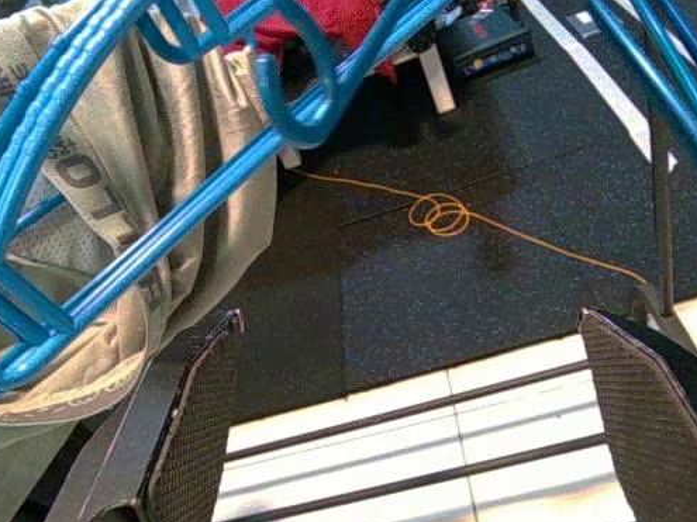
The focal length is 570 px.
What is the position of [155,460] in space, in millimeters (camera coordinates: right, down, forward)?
(-25, 26, 74)

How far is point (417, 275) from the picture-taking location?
1132 mm

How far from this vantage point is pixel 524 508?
2.615ft

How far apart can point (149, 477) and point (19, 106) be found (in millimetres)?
152

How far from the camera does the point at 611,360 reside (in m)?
0.10

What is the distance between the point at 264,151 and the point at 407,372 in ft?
2.68

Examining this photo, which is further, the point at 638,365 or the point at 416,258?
the point at 416,258

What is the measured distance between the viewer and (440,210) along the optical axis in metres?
1.23

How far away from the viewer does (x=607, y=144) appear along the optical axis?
1185mm

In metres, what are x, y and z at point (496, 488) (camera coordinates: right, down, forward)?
(0.214, 0.329, 0.829)

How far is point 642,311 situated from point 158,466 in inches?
36.88

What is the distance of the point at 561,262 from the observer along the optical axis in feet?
3.37

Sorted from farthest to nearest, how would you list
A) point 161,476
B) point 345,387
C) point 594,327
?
point 345,387, point 594,327, point 161,476

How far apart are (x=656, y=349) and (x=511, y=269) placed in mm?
1002

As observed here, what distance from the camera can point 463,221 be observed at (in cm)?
118.4

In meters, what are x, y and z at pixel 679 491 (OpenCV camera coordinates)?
(0.045, 0.031, 0.077)

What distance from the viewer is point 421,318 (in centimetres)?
105.8

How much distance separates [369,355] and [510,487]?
13.09 inches

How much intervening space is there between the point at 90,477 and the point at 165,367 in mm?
18

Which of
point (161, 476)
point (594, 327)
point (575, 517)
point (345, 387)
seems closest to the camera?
point (161, 476)

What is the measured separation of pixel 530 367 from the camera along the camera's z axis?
3.032 ft

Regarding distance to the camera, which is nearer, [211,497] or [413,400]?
[211,497]

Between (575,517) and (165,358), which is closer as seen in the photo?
(165,358)
